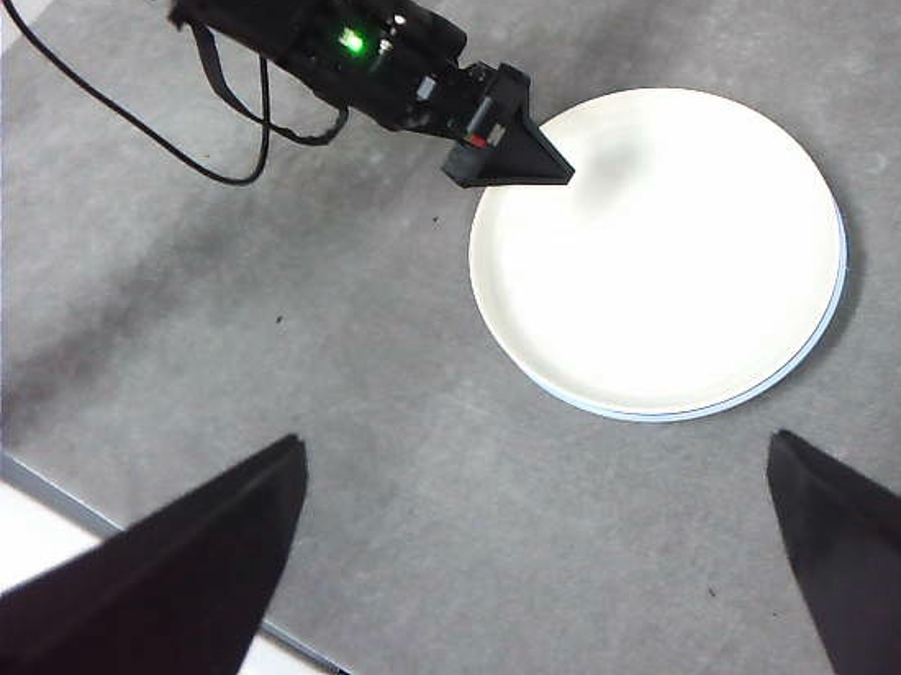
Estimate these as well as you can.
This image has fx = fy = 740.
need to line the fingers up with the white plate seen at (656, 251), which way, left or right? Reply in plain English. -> Looks like right.
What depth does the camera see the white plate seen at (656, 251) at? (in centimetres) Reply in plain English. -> It's roughly 43.5 cm from the lens.
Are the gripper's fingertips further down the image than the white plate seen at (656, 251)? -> Yes.
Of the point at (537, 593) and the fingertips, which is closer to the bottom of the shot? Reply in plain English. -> The point at (537, 593) is closer to the bottom edge than the fingertips.
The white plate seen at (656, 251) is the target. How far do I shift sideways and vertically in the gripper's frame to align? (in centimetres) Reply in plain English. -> Shift 7.0 cm right and 7.0 cm down.
